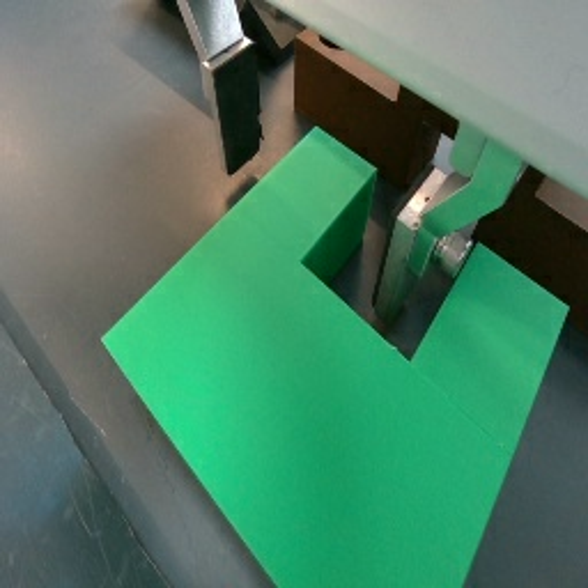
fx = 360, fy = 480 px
> From this vantage point, how far off is pixel 168,262? Reply in plain English.
Looking through the camera, pixel 168,262 is about 15.4 cm away.
> Work out how far pixel 579,329 is from the camera's viewpoint. Reply in plain English.
From where the picture was taken, pixel 579,329 is about 13.9 cm away.
> Tell me the distance between pixel 579,329 and pixel 552,412. Reply in plain English.
The actual distance between pixel 579,329 and pixel 552,412 is close to 3.3 cm.
> Taking 40 cm as the threshold, is pixel 161,214 beyond it from the camera? True or false?
False
> Give me the depth of pixel 325,102. Reply in plain English.
The distance from the camera to pixel 325,102 comes out to 18.2 cm.
